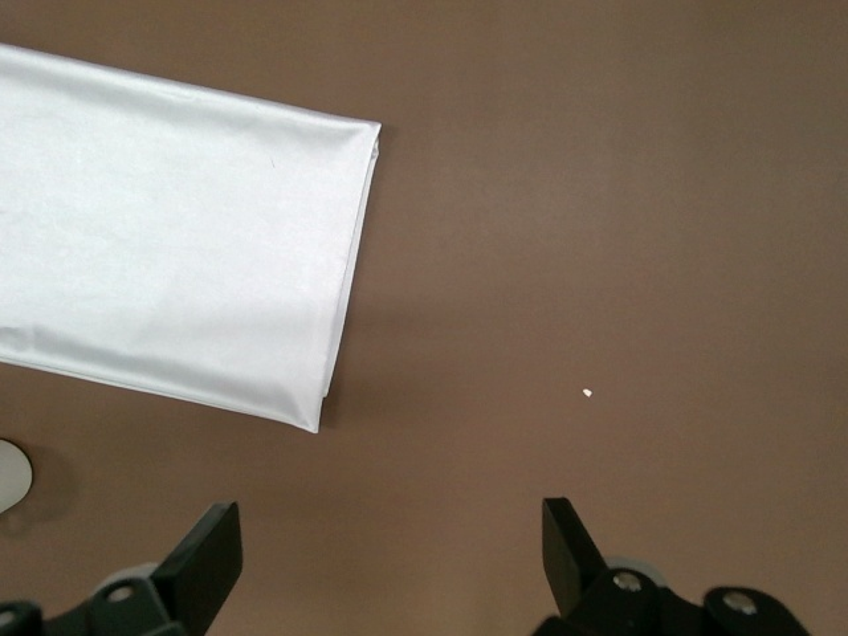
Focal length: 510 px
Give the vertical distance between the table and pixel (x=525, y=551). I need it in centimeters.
Its height is 0.0 centimeters.
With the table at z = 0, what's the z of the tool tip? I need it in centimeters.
I'd estimate 42.8 centimeters.
